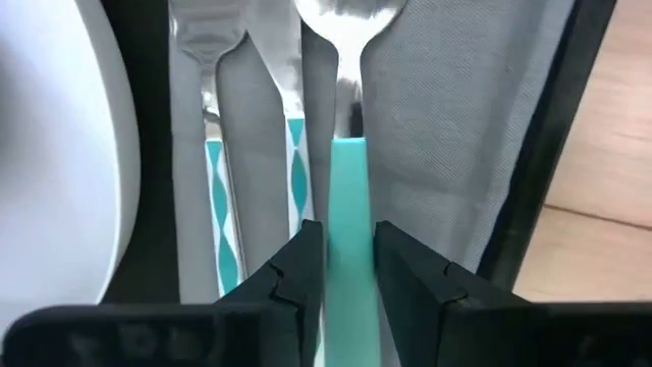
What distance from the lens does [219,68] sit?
118mm

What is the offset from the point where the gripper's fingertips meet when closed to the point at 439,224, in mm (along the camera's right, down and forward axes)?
(31, -4, 9)

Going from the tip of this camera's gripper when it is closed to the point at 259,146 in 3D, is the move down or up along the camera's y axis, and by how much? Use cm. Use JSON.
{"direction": "up", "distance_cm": 3.3}

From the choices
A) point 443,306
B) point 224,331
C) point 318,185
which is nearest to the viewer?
point 224,331

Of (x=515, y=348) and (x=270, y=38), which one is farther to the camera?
(x=270, y=38)

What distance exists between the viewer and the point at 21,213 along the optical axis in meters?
0.165

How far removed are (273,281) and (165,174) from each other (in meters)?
0.096

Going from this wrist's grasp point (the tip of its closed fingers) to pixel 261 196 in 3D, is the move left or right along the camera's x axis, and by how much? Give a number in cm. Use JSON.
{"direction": "left", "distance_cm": 3.5}

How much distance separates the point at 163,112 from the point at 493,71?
11.8cm

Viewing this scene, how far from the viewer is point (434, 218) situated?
0.388 ft

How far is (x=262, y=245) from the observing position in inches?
5.30

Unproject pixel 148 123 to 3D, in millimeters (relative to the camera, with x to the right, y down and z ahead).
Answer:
(-71, -24, 133)

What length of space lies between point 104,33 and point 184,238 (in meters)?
0.084

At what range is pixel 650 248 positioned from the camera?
4.27 inches

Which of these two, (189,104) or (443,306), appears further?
(189,104)

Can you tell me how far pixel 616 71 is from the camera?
0.308 ft

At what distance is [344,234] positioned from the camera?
0.103 m

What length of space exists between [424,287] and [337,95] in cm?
6.6

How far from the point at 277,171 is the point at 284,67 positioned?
0.038 m

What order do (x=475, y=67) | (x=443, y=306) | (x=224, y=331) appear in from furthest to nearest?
(x=475, y=67) → (x=443, y=306) → (x=224, y=331)

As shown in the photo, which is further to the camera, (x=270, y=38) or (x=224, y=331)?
(x=270, y=38)

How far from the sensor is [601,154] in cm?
10.2

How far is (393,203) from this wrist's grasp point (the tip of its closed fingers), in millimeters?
21

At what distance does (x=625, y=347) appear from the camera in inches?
1.41

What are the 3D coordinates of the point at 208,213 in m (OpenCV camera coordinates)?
(-0.048, 0.012, 0.137)

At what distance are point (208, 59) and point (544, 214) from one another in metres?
0.127

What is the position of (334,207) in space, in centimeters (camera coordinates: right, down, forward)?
(0.3, 0.7, 10.4)
